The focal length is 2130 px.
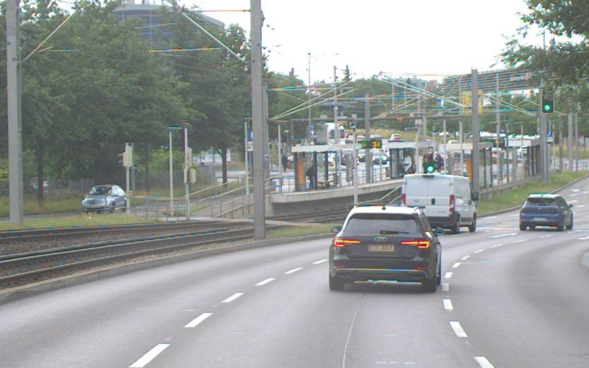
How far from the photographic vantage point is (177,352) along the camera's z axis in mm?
21079

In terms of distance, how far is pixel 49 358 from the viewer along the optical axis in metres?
19.8

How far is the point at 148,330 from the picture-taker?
78.3 feet

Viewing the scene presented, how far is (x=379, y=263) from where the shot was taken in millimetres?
33919

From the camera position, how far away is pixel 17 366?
1898cm

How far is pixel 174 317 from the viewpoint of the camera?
1045 inches

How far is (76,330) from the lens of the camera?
23.6 metres

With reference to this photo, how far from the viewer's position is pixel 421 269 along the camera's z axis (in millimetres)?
33915

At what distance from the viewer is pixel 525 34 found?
47.9 metres
